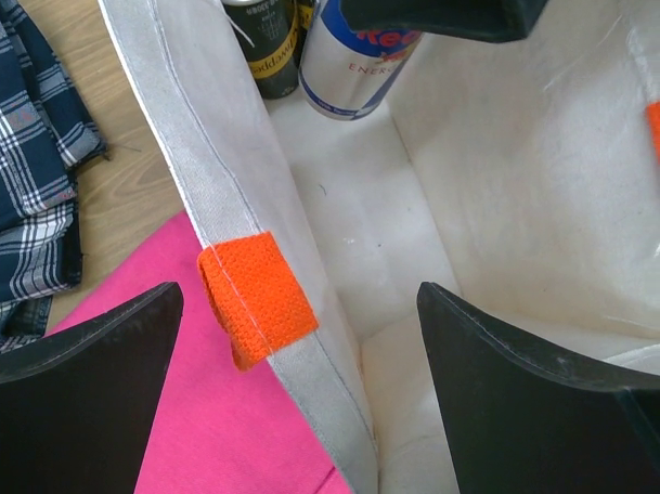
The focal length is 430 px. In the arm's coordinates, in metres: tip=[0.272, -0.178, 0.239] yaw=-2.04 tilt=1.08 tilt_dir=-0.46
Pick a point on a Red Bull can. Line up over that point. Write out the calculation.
Red Bull can: at (350, 68)
Where the gripper would land: (297, 292)
Gap right in the picture ≈ 0.023 m
Gap up in the picture ≈ 0.110 m
Picture right, in the arm's axes = (cos(yaw), sin(yaw)) = (cos(-2.04), sin(-2.04)) = (-0.452, -0.892)
Picture up, in the arm's axes = (-sin(yaw), cos(yaw)) = (0.892, -0.452)
Move = gap right × picture right + gap up × picture up = 0.023 × (-0.452, -0.892) + 0.110 × (0.892, -0.452) = (0.088, -0.070) m
New position = tip + move = (0.272, -0.178) + (0.088, -0.070) = (0.360, -0.248) m
Distance to move = √(0.088² + (-0.070)²) = 0.112 m
Lined up before moving (within 0.02 m)? 0.112 ≥ 0.02, so no
